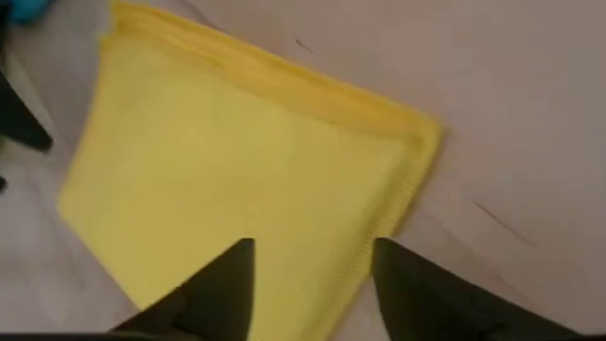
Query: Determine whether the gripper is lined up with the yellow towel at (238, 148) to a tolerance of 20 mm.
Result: No
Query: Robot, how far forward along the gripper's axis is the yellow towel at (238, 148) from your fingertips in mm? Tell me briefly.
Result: That'd be 100 mm.
